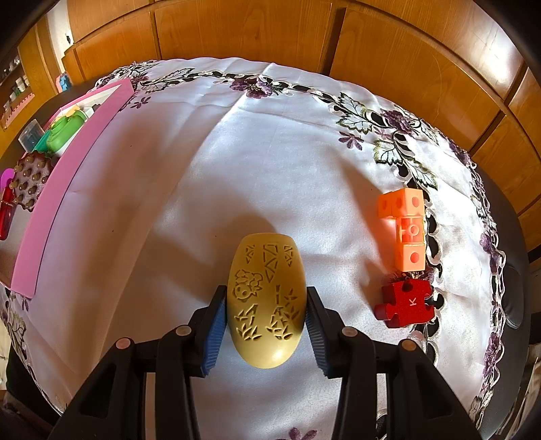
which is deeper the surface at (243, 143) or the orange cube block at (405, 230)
My answer is the surface at (243, 143).
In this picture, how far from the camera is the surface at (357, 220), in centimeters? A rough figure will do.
15cm.
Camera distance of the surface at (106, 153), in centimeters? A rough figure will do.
Around 16cm.
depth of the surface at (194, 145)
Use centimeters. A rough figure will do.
That's 17cm.
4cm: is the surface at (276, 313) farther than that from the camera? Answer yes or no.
yes
